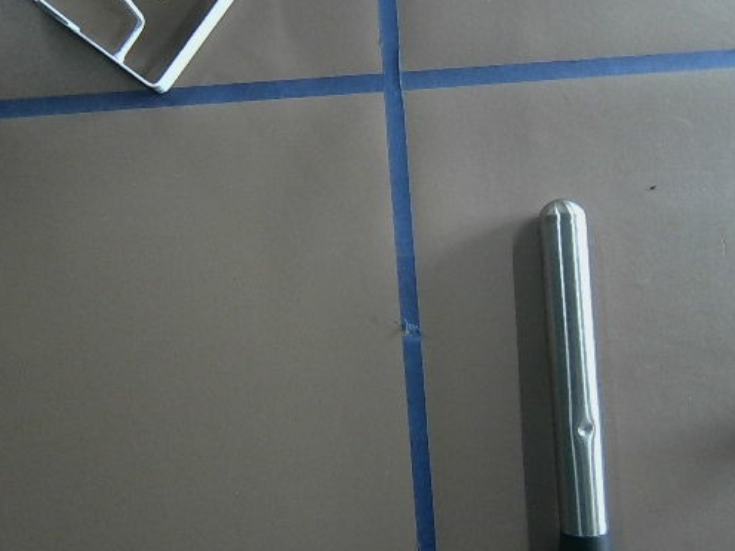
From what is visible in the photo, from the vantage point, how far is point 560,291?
1.169ft

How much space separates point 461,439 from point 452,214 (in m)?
0.122

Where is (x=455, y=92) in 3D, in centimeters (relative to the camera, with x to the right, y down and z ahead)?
(4.7, -9.8, 36.9)

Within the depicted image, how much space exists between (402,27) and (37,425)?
0.947 ft

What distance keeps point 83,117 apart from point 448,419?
0.253 meters

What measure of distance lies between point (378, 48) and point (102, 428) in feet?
0.825

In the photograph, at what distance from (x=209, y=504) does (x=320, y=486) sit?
2.37 inches

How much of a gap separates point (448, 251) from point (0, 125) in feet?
0.811

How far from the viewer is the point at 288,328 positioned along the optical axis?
37.1cm

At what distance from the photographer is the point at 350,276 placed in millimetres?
371

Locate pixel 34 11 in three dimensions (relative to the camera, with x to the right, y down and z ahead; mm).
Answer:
(-176, -140, 365)

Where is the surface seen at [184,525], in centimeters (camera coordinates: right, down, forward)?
(-9.8, 13.4, 37.2)

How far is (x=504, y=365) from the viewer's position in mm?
372

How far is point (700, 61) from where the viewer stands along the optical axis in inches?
14.59

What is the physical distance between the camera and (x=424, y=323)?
37.2 centimetres

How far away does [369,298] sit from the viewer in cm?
37.1

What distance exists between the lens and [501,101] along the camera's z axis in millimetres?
370

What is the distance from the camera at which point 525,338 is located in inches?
14.66
